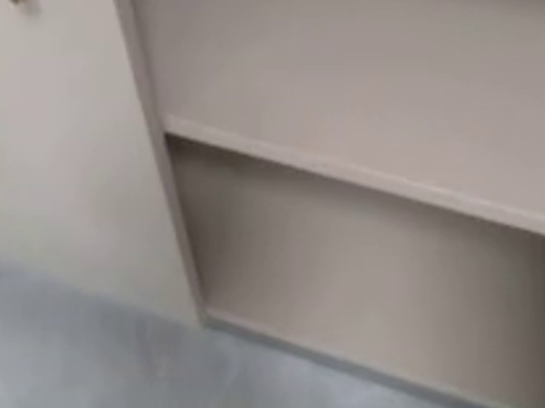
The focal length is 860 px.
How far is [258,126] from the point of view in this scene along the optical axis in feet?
1.922

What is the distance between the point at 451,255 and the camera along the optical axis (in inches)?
33.39

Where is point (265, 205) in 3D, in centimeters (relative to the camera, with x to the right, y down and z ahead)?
(-0.8, 0.1, 88.1)

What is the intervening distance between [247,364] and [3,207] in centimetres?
32.5

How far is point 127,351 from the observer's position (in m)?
0.935

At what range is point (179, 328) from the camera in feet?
3.104

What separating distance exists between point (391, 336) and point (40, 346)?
0.392 metres

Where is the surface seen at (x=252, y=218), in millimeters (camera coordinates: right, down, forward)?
(-21, 15, 876)

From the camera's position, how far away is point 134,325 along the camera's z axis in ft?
3.117

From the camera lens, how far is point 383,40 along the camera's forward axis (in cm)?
60.1

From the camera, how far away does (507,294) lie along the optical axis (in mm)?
827

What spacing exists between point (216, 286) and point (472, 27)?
375 mm

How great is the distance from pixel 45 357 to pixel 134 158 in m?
0.438

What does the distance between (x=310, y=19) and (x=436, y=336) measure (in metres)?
0.355

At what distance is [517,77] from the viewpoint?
1.917 ft

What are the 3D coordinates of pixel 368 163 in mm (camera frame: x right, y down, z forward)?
(62, -27, 569)

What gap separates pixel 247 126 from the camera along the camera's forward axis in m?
0.586
